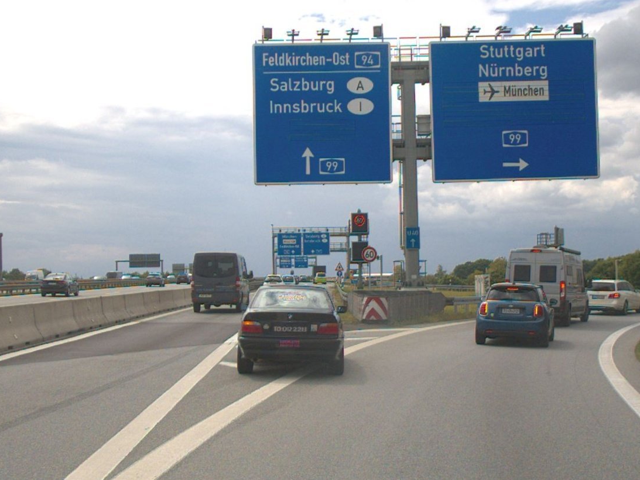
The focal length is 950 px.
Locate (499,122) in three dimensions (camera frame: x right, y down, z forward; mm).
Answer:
(7481, -4698, 39921)

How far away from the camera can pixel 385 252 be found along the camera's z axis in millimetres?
46594

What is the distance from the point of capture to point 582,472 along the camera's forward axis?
754cm

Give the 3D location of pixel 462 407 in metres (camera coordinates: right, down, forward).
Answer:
(1.71, 1.91, 11.27)

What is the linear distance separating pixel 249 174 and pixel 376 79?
649 cm

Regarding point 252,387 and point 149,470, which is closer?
point 149,470

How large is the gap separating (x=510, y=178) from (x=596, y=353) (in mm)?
19779

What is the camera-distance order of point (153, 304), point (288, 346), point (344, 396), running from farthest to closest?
point (153, 304) → point (288, 346) → point (344, 396)

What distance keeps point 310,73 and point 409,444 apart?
32.0 metres

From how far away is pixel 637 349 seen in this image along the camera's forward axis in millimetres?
21572

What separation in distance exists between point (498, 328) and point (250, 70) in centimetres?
2054

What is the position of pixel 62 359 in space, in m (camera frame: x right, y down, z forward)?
(-4.59, 2.03, 16.73)

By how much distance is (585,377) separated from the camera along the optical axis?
1515 centimetres

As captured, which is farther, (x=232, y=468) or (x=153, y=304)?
(x=153, y=304)

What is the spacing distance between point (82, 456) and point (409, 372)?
27.1 ft

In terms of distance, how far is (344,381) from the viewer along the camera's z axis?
13.8m

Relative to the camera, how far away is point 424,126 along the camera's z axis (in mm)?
40325

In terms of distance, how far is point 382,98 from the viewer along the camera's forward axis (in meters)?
39.8

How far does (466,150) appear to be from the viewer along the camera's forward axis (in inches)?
1566

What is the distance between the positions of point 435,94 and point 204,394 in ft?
96.8

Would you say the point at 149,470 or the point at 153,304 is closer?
the point at 149,470

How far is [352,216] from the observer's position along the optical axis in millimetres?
78456

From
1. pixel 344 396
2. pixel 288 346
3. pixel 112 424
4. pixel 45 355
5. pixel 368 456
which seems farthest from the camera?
pixel 45 355
